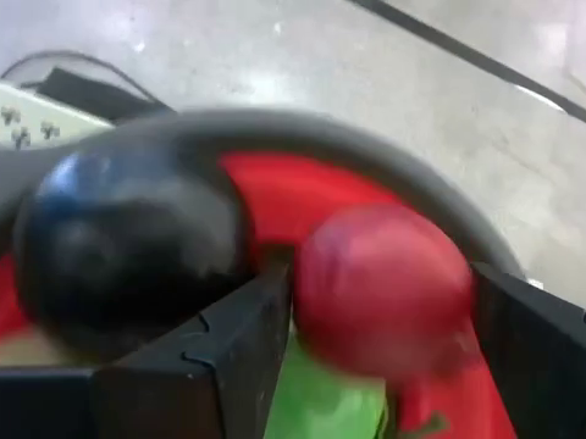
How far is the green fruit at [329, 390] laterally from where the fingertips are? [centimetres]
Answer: 1.7 to the left
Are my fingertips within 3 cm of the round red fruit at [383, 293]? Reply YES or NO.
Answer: YES
